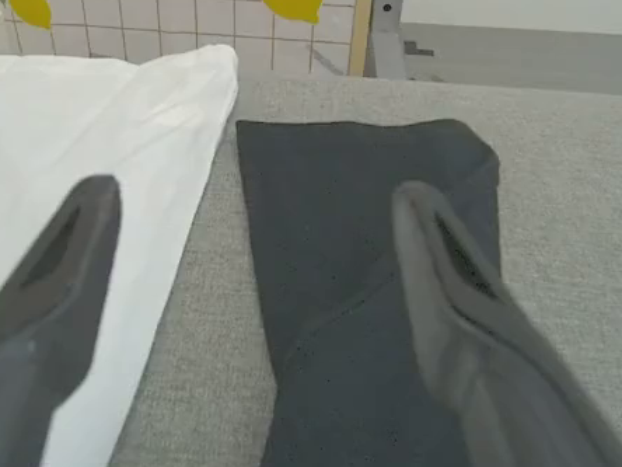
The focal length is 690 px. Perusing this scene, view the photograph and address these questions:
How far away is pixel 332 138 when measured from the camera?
0.964ft

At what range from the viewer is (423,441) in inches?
7.32

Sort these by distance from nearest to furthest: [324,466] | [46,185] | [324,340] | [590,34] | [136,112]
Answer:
[324,466], [324,340], [46,185], [136,112], [590,34]

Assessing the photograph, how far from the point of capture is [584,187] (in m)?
0.287

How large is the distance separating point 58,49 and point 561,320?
82.2 centimetres

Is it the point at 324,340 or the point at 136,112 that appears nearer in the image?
the point at 324,340

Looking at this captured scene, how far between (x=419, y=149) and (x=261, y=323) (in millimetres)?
112

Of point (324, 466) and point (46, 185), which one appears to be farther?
point (46, 185)

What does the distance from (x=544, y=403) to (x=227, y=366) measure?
138 millimetres

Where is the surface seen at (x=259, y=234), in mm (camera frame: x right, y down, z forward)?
(-18, 0, 246)

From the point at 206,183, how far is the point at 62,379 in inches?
7.40

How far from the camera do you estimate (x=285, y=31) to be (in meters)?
0.846

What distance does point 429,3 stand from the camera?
0.995 meters

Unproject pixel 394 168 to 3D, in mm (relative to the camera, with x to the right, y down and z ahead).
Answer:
(33, -26, 277)

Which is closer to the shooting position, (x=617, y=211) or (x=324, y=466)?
(x=324, y=466)

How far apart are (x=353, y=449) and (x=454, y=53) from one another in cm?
94.9

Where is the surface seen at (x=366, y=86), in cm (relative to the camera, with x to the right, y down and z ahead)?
(2.9, -7.5, 35.2)

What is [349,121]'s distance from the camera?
0.314m

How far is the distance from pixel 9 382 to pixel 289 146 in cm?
22.1

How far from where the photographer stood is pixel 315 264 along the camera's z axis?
0.236 metres

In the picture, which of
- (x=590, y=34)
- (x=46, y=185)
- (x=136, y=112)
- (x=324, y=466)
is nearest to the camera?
(x=324, y=466)

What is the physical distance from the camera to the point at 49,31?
863mm

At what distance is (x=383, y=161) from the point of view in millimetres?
282
